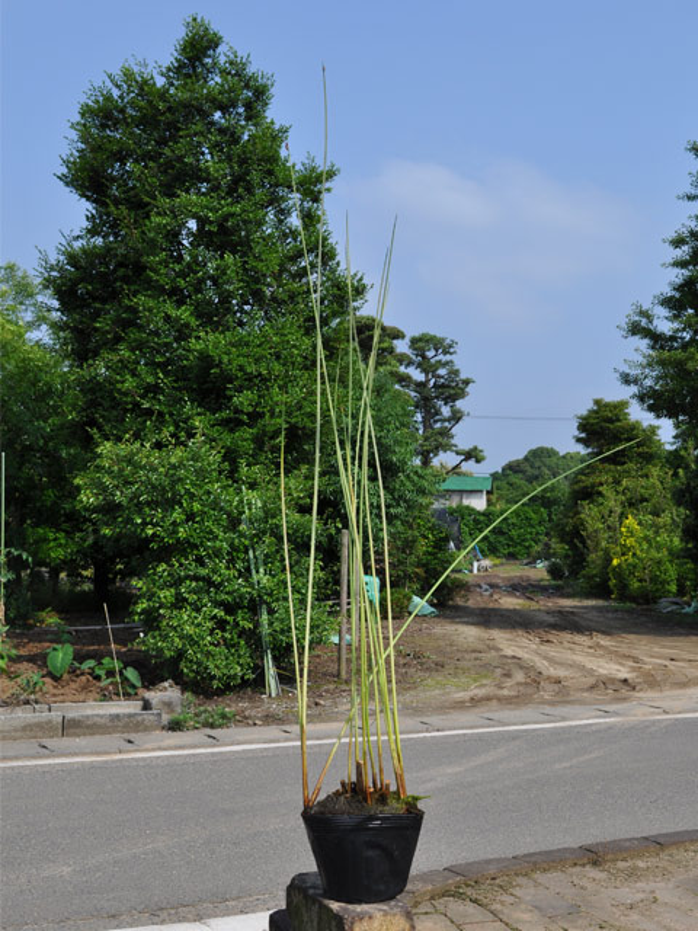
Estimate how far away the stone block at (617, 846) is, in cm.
452.7
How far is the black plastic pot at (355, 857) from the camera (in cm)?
300.6
